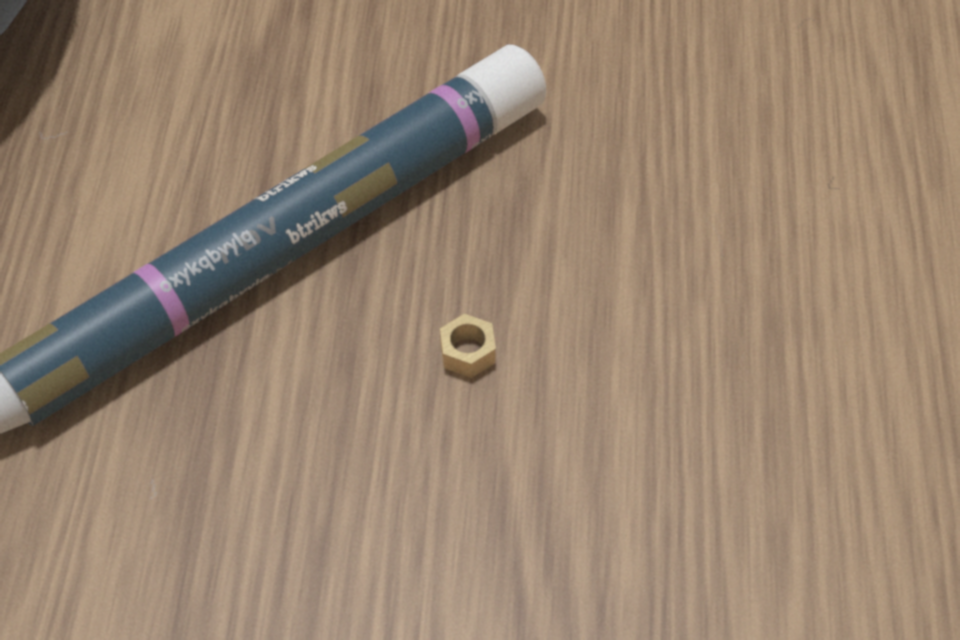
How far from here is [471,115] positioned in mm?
311

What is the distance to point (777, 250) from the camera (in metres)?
0.306

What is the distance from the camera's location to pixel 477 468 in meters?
0.279

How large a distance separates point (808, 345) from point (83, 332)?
13.2 centimetres

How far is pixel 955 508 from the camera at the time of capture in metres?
0.274

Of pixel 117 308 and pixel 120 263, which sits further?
pixel 120 263

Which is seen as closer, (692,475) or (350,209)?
(692,475)

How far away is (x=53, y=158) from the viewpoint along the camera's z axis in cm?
32.0

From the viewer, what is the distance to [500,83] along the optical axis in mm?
314

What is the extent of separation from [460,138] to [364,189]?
0.076 ft

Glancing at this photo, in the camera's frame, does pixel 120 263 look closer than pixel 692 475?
No

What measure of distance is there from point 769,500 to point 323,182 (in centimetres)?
10.1

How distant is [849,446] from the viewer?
0.281 meters

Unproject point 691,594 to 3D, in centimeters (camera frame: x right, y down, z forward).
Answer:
(3.6, 4.6, 26.5)

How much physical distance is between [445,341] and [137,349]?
2.19 inches

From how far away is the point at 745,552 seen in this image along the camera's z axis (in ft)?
0.883

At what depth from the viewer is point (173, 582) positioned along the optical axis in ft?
0.872

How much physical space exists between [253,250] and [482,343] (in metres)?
0.046

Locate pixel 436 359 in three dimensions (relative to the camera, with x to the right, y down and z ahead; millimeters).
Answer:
(-8, 7, 292)

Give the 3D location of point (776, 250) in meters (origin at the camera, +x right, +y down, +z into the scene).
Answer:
(0.058, -0.014, 0.306)

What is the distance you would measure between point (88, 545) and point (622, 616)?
0.301 ft
